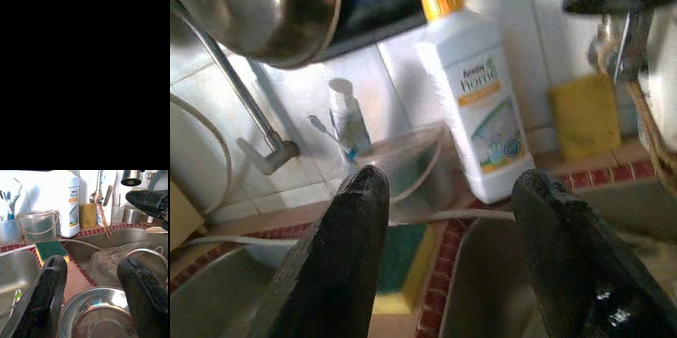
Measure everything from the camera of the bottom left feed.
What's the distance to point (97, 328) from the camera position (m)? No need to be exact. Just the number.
0.21

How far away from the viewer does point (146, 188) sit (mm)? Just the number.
636

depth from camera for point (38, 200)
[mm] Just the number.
483

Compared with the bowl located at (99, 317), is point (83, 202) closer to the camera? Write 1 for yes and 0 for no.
0

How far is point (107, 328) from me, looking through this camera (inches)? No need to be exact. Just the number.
8

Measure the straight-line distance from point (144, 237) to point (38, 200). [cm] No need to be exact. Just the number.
46

